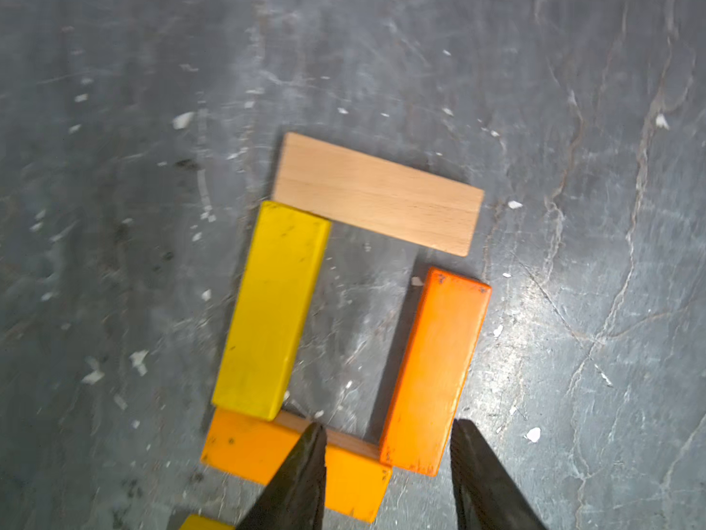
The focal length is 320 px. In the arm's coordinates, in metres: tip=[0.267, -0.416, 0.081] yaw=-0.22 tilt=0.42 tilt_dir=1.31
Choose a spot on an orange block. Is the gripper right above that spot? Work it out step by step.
Orange block: pixel (433, 371)
Going straight down, the gripper lands at: (386, 363)
Error right in the image ≈ 0.021 m
Error up in the image ≈ 0.002 m
Image right, in the arm's axes = (cos(yaw), sin(yaw)) = (cos(-0.22), sin(-0.22)) = (0.976, -0.218)
Image up, in the arm's axes = (-sin(yaw), cos(yaw)) = (0.218, 0.976)
Move = error right × image right + error up × image up = 0.021 × (0.976, -0.218) + 0.002 × (0.218, 0.976) = (0.021, -0.003) m
Target = tip + move = (0.267, -0.416) + (0.021, -0.003) = (0.288, -0.419) m
Distance to move = √(0.021² + (-0.003)²) = 0.021 m
Lined up (within 0.02 m)? 0.021 ≥ 0.02, so no
